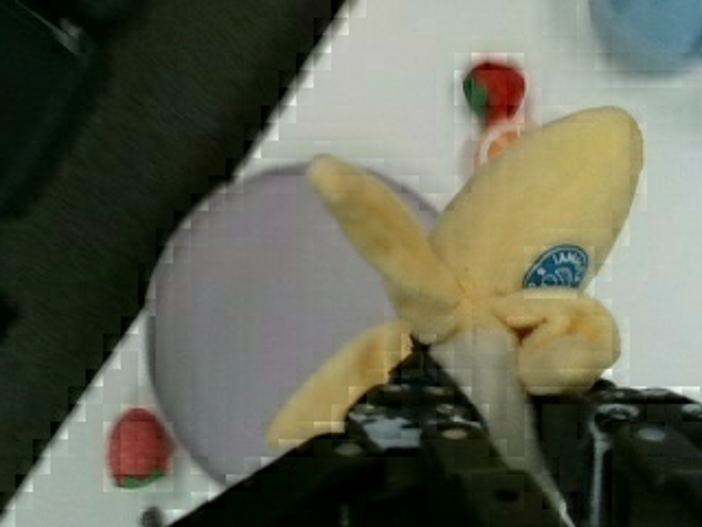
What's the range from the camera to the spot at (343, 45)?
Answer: about 17.7 inches
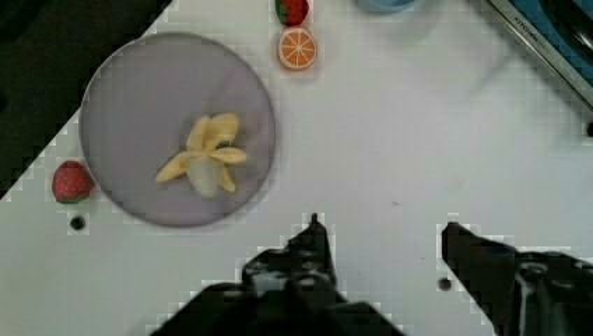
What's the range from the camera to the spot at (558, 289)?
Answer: about 4.4 inches
